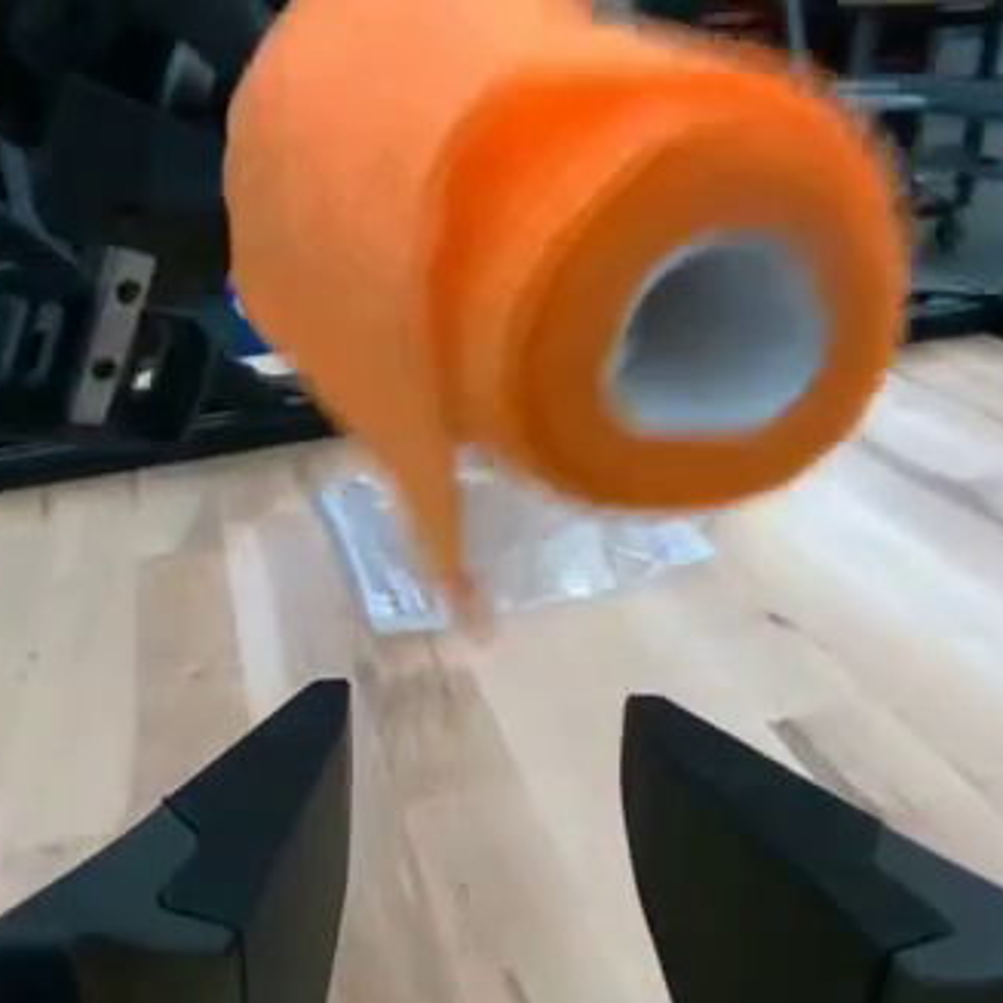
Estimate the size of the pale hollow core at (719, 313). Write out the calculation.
Actual size ≈ 1.7 cm
Opposite edges: (719, 237), (719, 434)
Size in pixels = 434 − 237 = 197 px
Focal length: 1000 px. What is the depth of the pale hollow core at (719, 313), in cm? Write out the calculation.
Distance from the camera = focal length × actual size / size in pixels = 1000 × 1.7 / 197 = 8.6 cm
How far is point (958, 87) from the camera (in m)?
3.148
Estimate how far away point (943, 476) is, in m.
0.498
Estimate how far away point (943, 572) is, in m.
0.424
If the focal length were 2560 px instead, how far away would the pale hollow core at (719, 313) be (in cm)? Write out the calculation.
Distance from the camera = focal length × actual size / size in pixels = 2560 × 1.7 / 197 = 22.1 cm
